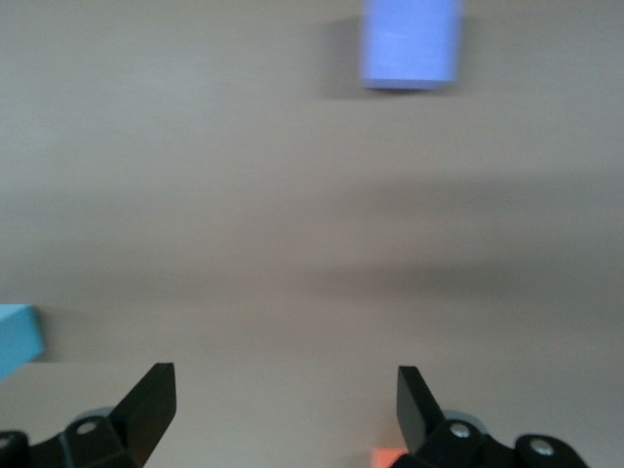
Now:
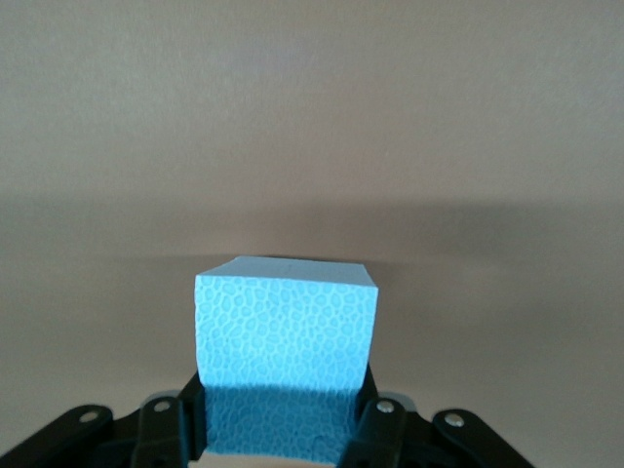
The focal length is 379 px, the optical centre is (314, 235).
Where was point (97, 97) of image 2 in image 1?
[317, 211]
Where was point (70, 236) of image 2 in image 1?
[297, 279]
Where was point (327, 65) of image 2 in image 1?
[435, 192]
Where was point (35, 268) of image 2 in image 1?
[277, 296]
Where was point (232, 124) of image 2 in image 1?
[385, 222]
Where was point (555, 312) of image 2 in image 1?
[558, 311]
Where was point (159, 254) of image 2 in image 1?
[344, 287]
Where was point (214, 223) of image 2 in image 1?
[374, 271]
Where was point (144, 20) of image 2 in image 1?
[343, 175]
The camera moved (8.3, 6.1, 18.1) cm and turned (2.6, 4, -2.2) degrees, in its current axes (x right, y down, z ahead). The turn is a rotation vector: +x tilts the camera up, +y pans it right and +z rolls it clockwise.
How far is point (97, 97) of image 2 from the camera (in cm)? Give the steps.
Match in image 1: (317, 211)
Lens distortion: small
With the camera's turn undone = (317, 211) rotated by (-2.6, -4, 2.2) degrees = (291, 228)
Shift in x = 291 - 97 = 194 px
Pixels from centre = 291 - 314 = -23 px
Depth = (focal length * move right - pixels from centre * move ahead) / shift = (379 * 8.3 - (-23) * 18.1) / 194 = (3145.7 - (-416.3)) / 194 = 3562 / 194 = 18.4 cm
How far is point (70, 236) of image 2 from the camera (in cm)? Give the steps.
Match in image 1: (297, 279)
Lens distortion: small
With the camera's turn undone = (297, 279) rotated by (-2.6, -4, 2.2) degrees = (268, 296)
Shift in x = 268 - 70 = 198 px
Pixels from centre = 268 - 314 = -46 px
Depth = (focal length * move right - pixels from centre * move ahead) / shift = (379 * 8.3 - (-46) * 18.1) / 198 = (3145.7 - (-832.6)) / 198 = 3978.3 / 198 = 20.1 cm
